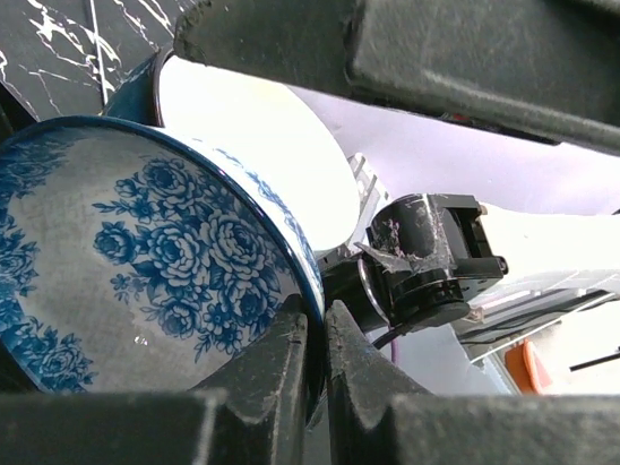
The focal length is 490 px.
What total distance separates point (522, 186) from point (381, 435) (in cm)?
62.9

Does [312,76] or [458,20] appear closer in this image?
[458,20]

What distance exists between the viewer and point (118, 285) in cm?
16.1

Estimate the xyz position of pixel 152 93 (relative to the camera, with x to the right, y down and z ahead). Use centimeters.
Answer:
(-6.0, -5.3, 19.0)

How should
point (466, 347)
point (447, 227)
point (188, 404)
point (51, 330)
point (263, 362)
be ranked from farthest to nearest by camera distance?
point (466, 347) → point (447, 227) → point (51, 330) → point (263, 362) → point (188, 404)

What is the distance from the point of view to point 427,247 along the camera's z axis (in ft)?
1.033

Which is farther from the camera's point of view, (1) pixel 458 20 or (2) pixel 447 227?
(2) pixel 447 227

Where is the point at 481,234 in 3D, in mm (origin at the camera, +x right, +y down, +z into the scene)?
(118, 2, 334)

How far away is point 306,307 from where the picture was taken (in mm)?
123

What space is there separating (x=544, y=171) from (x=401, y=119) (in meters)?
0.185

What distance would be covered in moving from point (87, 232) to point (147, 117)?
0.187 ft

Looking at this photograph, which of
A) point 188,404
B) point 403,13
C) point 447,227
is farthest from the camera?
point 447,227

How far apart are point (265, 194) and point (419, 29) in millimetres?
66

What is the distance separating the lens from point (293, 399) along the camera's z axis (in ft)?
0.253

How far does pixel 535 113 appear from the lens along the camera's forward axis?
8.8 cm

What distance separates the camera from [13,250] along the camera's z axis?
0.154 metres

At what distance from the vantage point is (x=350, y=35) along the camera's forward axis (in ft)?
0.244

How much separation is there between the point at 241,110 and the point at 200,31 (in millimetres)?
86

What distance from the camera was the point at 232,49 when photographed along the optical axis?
0.152 meters

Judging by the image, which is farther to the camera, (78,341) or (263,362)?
(78,341)

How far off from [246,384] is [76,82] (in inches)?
11.39

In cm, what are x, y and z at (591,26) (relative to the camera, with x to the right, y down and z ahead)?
(5.2, -3.8, 9.0)

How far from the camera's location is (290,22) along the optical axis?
159 mm
